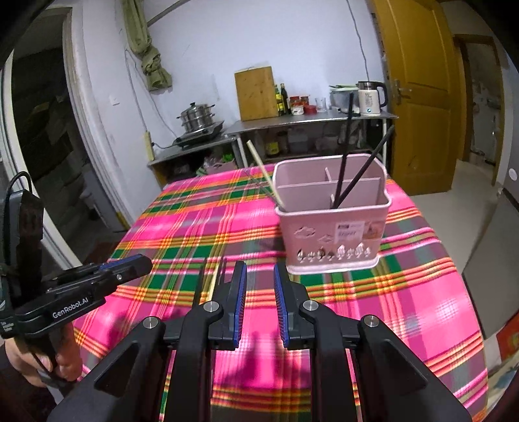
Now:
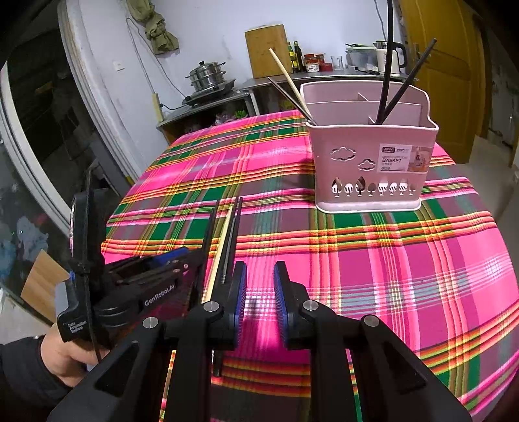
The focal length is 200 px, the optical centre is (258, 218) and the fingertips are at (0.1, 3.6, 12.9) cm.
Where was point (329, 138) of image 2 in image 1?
[293, 221]
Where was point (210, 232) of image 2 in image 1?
[200, 287]
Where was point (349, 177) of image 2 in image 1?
[311, 248]
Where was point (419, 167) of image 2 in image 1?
[372, 235]
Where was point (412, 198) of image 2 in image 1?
[369, 258]
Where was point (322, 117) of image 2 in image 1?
[291, 198]
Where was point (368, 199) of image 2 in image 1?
[329, 262]
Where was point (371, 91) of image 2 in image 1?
[337, 166]
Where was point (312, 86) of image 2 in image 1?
[284, 166]
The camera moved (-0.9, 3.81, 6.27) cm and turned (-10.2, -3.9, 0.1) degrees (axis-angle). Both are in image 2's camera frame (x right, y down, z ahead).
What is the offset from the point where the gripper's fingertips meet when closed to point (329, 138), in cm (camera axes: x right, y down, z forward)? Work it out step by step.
In image 1: (293, 221)
Lens distortion: too large to triangulate
Depth by eye ≈ 17.0 cm
Right of the camera ≈ 6.7 cm
Down from the camera ≈ -7.6 cm
From the fingertips = (right, down, depth) - fingertips = (6.7, -7.6, 17.0) - (0.1, 3.6, 12.9) = (6.6, -11.2, 4.1) cm
Between the fingers? no
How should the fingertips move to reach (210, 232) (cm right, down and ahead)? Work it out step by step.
In image 1: (200, 287)
Lens distortion: too large to triangulate
Depth by eye ≈ 26.8 cm
Right of the camera = (x - centre x) * depth / focal length = (210 - 258) * 26.8 / 200 = -6.4 cm
Down from the camera = (y - centre y) * depth / focal length = (232 - 218) * 26.8 / 200 = 1.9 cm
From the fingertips = (right, down, depth) - fingertips = (-6.4, 1.9, 26.8) - (0.1, 3.6, 12.9) = (-6.5, -1.7, 13.9) cm
Between the fingers? no
